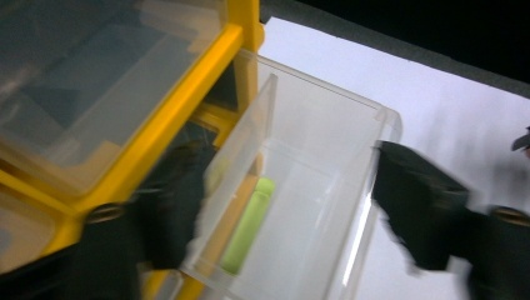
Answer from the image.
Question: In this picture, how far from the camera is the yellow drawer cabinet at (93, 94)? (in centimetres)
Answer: 9.0cm

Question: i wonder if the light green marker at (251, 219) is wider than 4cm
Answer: No

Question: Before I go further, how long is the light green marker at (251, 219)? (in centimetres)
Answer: 6.6cm

